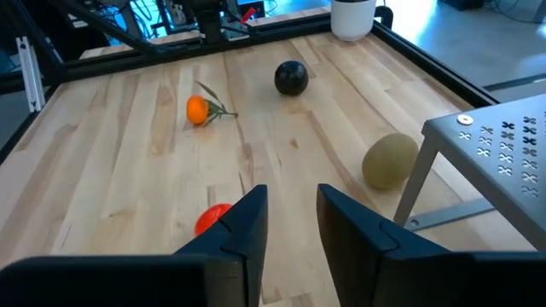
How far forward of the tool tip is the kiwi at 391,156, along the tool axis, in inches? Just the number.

7.2

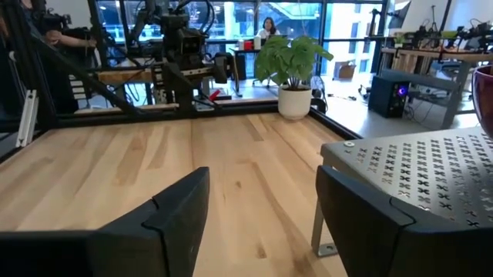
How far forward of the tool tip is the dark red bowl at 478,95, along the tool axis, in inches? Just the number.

3.1

